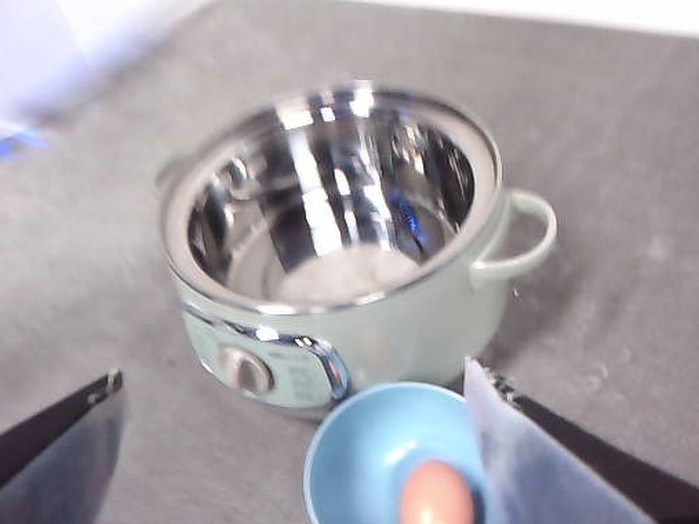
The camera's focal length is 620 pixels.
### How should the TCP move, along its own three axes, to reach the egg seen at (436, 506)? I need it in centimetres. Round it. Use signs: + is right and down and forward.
[8, 18, 17]

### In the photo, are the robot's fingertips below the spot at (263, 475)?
No

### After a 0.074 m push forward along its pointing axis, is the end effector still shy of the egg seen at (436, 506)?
Yes

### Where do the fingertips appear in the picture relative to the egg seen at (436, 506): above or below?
Above

